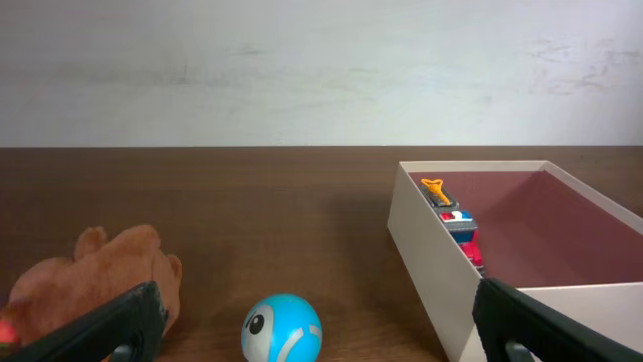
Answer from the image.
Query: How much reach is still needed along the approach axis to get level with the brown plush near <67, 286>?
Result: 97 millimetres
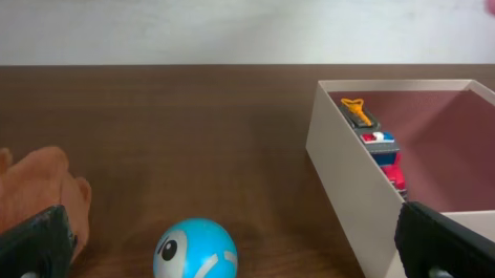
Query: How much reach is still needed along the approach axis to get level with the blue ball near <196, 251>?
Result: 84 millimetres
